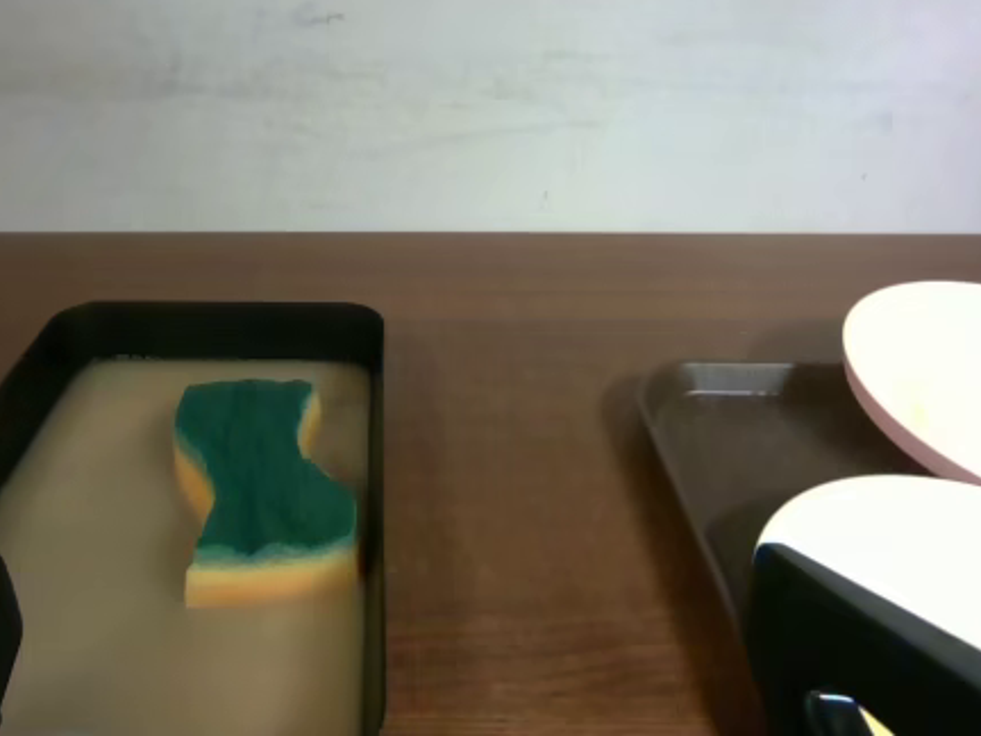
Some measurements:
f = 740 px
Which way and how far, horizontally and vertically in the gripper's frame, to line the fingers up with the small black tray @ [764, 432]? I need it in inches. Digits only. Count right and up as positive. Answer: [7.9, -5.9]
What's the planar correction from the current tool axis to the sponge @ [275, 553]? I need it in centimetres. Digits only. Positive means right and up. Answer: [-4.2, -12.7]
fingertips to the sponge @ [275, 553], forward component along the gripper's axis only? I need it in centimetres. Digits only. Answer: 14.2
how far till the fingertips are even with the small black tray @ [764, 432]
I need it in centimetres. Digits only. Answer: 25.8
